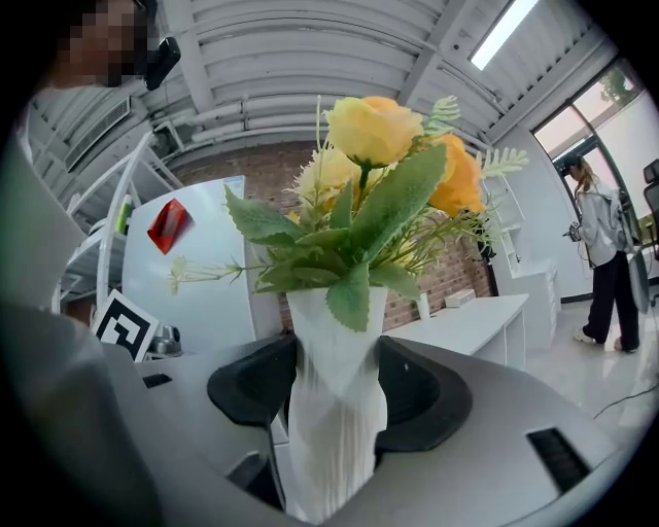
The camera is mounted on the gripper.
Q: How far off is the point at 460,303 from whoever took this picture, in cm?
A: 97.3
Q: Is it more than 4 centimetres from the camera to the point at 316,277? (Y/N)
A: Y
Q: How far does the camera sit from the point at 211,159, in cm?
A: 111.0
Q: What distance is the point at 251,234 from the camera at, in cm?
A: 8.3
